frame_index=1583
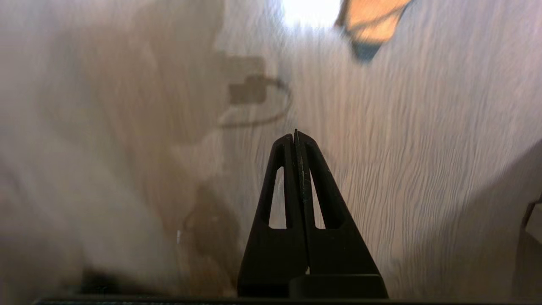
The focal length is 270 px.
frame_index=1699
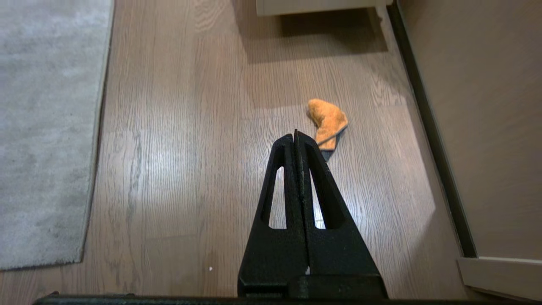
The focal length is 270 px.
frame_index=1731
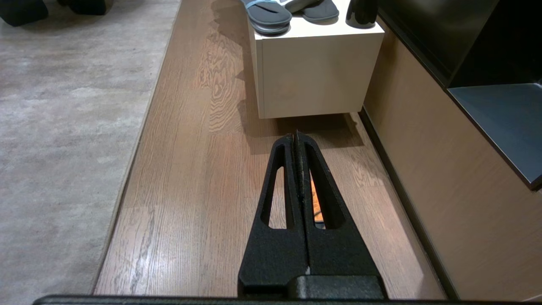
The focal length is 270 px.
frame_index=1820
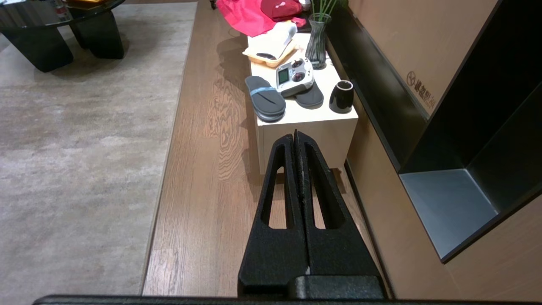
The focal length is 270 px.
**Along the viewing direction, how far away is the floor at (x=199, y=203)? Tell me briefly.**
In camera coordinates, the floor at (x=199, y=203) has a depth of 48.6in.

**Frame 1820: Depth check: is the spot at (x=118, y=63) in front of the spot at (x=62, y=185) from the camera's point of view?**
no

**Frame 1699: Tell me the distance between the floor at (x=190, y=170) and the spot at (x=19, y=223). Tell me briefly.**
The floor at (x=190, y=170) and the spot at (x=19, y=223) are 17.0in apart.

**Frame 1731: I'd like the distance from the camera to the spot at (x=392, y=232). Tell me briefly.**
The range from the camera to the spot at (x=392, y=232) is 31.9in.

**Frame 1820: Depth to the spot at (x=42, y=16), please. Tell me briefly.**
The depth of the spot at (x=42, y=16) is 62.5in.

